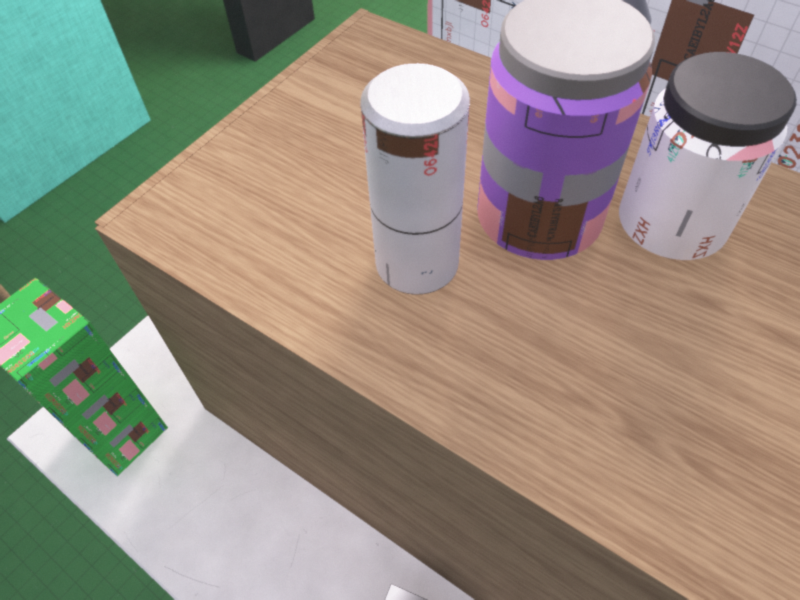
1. How far off is the box @ (x=75, y=376) from the point at (x=720, y=373) (cm)? Digits only.
46.8
2. Range to the can @ (x=416, y=173) (cm)? Digits only.
32.8
3. camera distance: the box @ (x=75, y=376) less than the jar @ (x=560, y=122)? Return a boolean.
False
